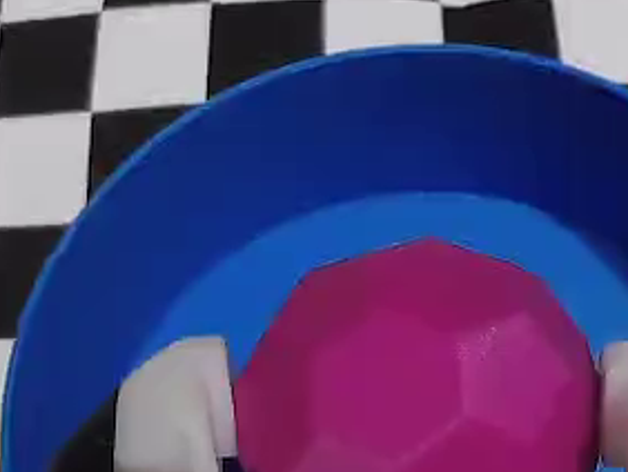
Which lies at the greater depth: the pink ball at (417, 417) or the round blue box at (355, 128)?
The round blue box.
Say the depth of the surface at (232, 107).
0.154 m.
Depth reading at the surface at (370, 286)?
0.127 m.
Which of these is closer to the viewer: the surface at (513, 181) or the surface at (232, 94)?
The surface at (232, 94).
